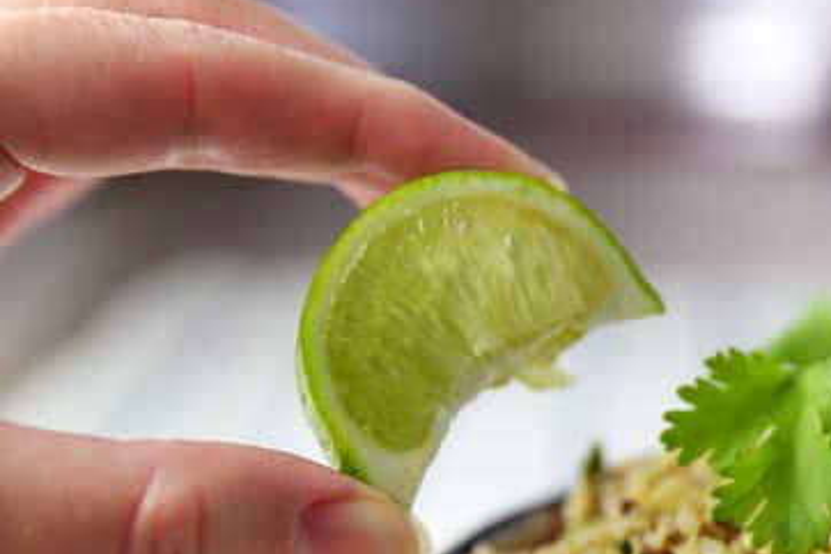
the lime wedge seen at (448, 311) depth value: 14.3 inches
